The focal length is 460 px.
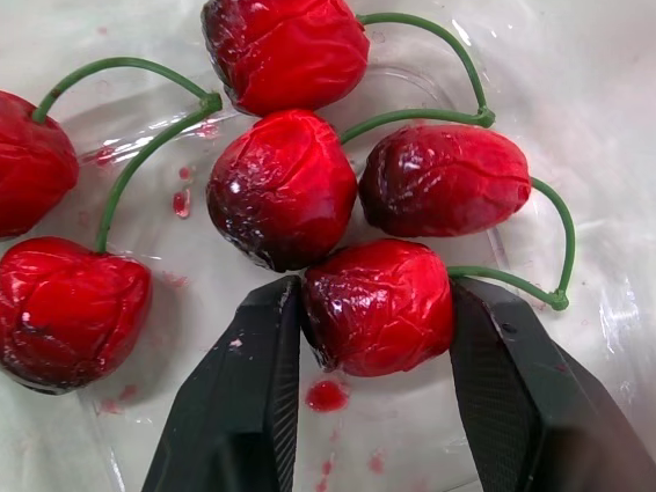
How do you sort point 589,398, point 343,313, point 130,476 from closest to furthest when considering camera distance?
point 589,398 < point 343,313 < point 130,476

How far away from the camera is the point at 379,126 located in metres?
0.11

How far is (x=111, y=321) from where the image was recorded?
90 mm

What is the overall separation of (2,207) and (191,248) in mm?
37

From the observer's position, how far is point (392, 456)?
102 millimetres

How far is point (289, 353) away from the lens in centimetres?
8.1

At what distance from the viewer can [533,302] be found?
105 millimetres

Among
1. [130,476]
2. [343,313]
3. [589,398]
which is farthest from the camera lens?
[130,476]

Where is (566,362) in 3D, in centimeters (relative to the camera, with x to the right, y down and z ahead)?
(3.5, 1.7, 6.6)

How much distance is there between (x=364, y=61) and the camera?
0.09 metres

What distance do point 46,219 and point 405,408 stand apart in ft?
0.30

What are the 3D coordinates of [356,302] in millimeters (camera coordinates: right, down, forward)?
(5, 10, 82)

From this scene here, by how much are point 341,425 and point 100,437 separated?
5.6 centimetres

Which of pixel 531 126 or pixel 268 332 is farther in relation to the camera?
pixel 531 126

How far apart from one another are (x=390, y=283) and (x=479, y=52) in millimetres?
63

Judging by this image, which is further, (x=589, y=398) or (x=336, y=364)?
(x=336, y=364)

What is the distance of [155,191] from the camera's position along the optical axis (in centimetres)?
10.5

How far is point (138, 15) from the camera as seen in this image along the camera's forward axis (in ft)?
0.35

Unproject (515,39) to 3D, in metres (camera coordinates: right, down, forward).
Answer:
(0.044, -0.049, 0.107)

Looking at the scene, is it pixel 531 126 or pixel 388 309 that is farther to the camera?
pixel 531 126

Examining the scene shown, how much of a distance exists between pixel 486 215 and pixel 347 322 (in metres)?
0.03

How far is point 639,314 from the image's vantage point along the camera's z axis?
0.10 meters
